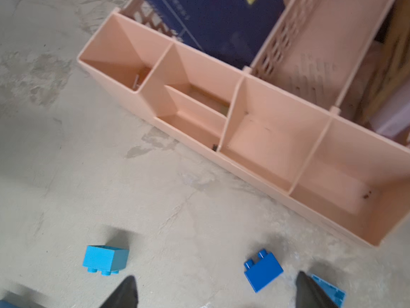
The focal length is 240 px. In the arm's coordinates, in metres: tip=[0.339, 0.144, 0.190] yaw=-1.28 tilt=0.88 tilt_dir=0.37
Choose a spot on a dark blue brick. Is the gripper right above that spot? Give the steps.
Dark blue brick: pixel (262, 271)
Where the gripper would land: (233, 282)
Offset right in the picture ≈ 0.029 m
Offset up in the picture ≈ 0.010 m
Picture right, in the arm's axes = (cos(yaw), sin(yaw)) = (cos(-1.28), sin(-1.28)) = (0.287, -0.958)
Picture up, in the arm's axes = (-sin(yaw), cos(yaw)) = (0.958, 0.287)
Move = offset right × picture right + offset up × picture up = 0.029 × (0.287, -0.958) + 0.010 × (0.958, 0.287) = (0.018, -0.025) m
Target = tip + move = (0.339, 0.144) + (0.018, -0.025) = (0.357, 0.119) m
Distance to move = √(0.018² + (-0.025)²) = 0.031 m
Lined up (within 0.02 m)? 0.031 ≥ 0.02, so no
